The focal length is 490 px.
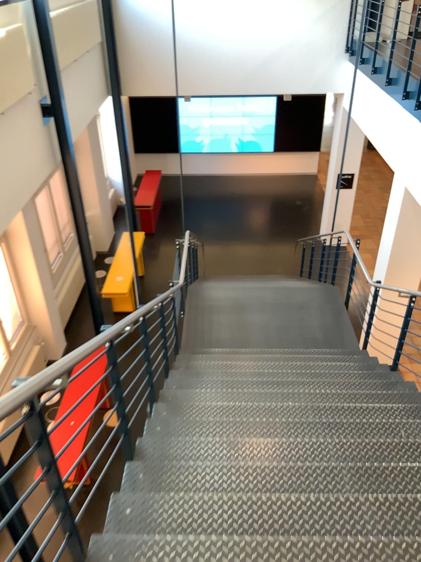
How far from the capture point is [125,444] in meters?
2.70

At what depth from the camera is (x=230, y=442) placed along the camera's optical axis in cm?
292

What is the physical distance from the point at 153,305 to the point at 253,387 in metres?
1.07

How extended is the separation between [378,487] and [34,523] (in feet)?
5.39

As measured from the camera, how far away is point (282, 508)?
220 centimetres

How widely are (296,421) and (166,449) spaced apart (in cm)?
92

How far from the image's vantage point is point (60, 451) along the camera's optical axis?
1.76 meters

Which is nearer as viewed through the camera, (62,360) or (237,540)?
(62,360)

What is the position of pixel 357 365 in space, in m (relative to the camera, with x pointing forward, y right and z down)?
(4.74, 1.43, 0.81)

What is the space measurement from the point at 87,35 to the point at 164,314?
8.60 ft

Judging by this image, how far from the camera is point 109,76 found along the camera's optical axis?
275 cm

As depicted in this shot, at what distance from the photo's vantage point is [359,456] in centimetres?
275

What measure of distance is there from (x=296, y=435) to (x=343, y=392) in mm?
1056

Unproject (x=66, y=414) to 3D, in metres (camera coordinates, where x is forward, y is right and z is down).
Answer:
(1.83, -0.54, 0.50)

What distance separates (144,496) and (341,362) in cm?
300

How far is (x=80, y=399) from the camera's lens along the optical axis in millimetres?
1975

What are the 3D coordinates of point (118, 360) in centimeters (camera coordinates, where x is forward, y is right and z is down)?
(282, -53, 46)

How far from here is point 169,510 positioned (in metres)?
2.20

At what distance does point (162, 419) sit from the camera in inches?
131
